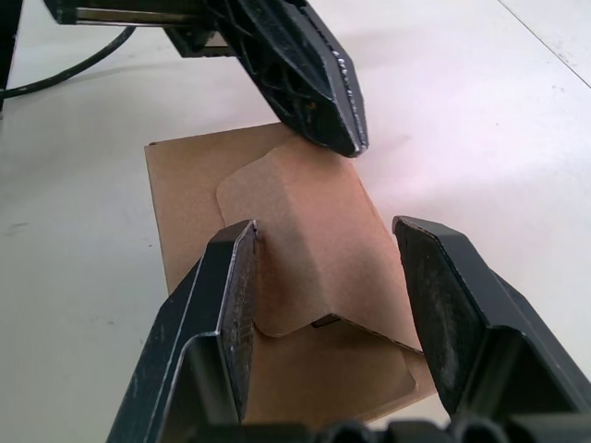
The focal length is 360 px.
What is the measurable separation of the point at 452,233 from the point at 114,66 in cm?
26.3

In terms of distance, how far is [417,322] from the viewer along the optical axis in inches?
3.56

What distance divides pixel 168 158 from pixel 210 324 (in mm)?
82

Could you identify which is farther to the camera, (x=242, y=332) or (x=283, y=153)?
(x=283, y=153)

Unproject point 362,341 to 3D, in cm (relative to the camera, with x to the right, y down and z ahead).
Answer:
(1.9, 3.2, 9.3)

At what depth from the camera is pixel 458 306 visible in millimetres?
66

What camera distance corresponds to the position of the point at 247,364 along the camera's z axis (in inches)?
3.18

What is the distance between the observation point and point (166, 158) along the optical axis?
0.417 ft

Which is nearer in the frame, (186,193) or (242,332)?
(242,332)

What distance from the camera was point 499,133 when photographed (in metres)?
0.215

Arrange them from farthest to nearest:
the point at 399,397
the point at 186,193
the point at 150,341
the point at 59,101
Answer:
the point at 59,101, the point at 186,193, the point at 399,397, the point at 150,341

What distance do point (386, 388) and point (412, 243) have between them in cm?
3.7

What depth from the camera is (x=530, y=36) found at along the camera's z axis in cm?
26.6

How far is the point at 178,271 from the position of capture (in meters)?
0.108

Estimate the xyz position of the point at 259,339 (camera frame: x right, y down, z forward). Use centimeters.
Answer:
(-0.8, 3.2, 9.6)

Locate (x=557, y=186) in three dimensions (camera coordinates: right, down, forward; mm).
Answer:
(148, -19, 194)

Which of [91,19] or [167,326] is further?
[91,19]

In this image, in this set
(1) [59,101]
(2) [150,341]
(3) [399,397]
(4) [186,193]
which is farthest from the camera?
(1) [59,101]

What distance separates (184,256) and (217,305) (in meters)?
0.050

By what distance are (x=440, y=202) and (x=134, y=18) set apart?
6.29 inches

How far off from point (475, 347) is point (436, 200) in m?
0.138

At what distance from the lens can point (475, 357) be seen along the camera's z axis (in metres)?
0.062

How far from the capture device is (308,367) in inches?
3.70
